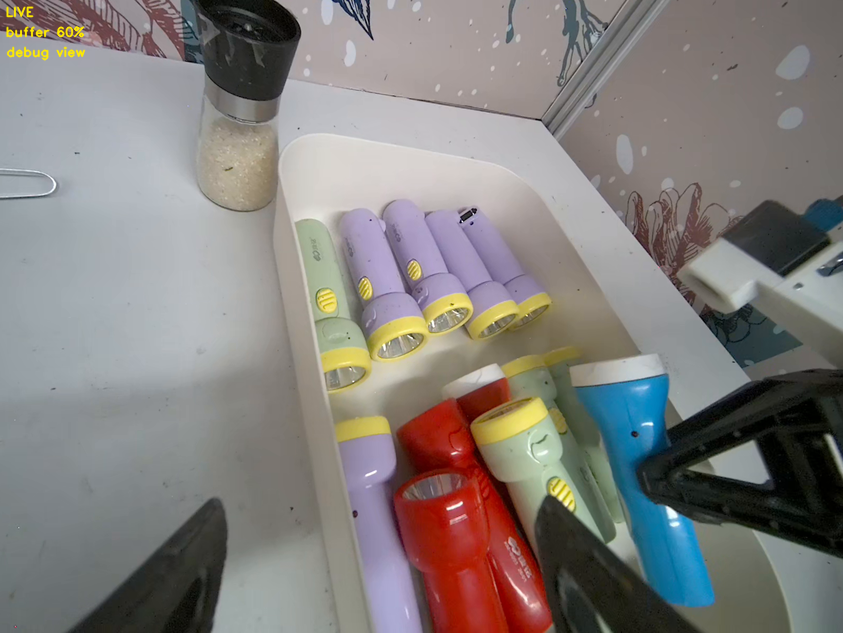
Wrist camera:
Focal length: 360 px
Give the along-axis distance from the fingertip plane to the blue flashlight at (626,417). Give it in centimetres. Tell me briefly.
8.2cm forward.
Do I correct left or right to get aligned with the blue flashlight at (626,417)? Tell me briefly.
Right, no doubt.
